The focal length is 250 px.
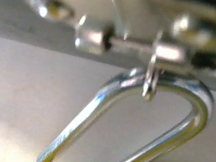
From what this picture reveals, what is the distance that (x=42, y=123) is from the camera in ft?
0.39

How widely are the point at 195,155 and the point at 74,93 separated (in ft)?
0.19

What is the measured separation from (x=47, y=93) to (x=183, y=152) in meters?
0.07

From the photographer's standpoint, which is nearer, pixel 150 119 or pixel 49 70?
pixel 150 119

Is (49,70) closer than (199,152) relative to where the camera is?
No

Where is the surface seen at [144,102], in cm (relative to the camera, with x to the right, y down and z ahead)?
(1.5, 0.9, 10.2)

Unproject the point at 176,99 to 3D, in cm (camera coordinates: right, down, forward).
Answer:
(2.7, 0.7, 9.8)

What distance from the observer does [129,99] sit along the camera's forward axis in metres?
0.10

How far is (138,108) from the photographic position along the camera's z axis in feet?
0.34

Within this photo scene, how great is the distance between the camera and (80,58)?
117 millimetres

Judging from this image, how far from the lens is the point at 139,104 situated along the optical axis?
0.10 metres

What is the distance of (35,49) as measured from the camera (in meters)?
0.13

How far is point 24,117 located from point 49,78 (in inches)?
0.95

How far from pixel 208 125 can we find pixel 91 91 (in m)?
0.05

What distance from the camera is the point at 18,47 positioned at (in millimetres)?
132

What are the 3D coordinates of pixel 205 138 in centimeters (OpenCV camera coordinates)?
(3.6, 2.1, 9.2)

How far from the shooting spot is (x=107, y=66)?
111 mm

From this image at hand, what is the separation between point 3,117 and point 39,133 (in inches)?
0.99

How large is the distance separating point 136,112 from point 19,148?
0.06m

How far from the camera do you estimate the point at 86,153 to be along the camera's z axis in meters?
0.11

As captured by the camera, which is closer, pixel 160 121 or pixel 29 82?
pixel 160 121
